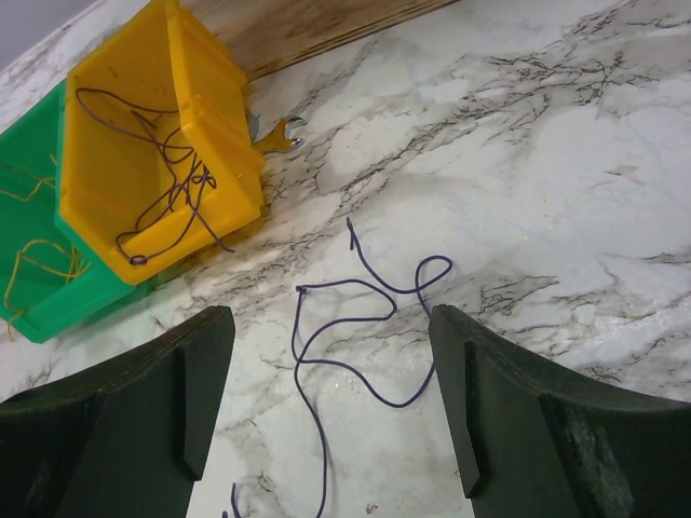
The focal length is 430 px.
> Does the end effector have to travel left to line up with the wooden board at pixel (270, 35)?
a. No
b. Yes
b. Yes
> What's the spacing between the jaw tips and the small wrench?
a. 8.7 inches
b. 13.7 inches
a. 8.7 inches
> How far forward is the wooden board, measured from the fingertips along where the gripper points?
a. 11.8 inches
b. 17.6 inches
a. 11.8 inches
